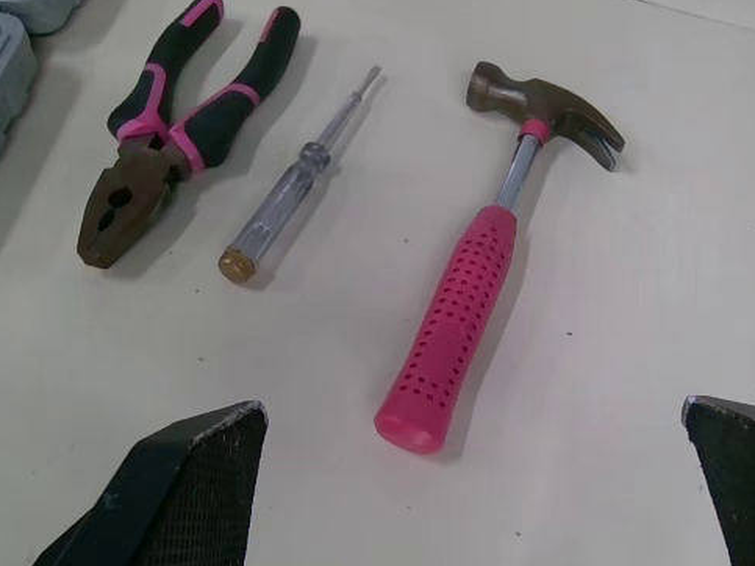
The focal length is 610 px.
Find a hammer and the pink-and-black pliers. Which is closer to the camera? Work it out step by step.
Hammer: at (413, 416), depth ≈ 19.0 cm
Pink-and-black pliers: at (160, 154), depth ≈ 23.3 cm
Depths: 19.0 < 23.3
Answer: hammer
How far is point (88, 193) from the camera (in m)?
0.235
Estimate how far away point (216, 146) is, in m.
0.242
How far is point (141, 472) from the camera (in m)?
0.069
